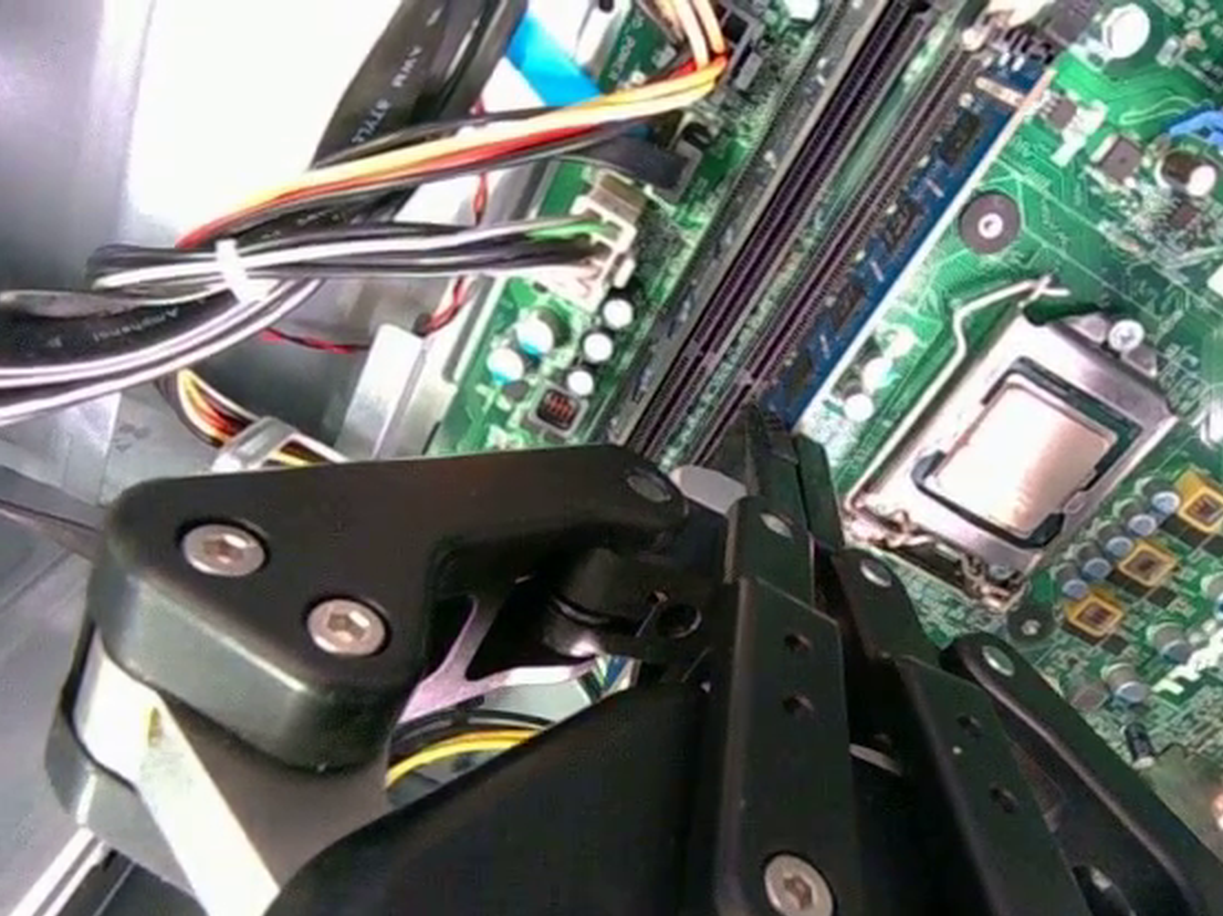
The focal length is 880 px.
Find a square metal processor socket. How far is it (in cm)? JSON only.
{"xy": [994, 476], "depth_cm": 20.0}
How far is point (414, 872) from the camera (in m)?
0.062
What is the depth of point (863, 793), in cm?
9.1
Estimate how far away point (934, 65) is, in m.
0.158
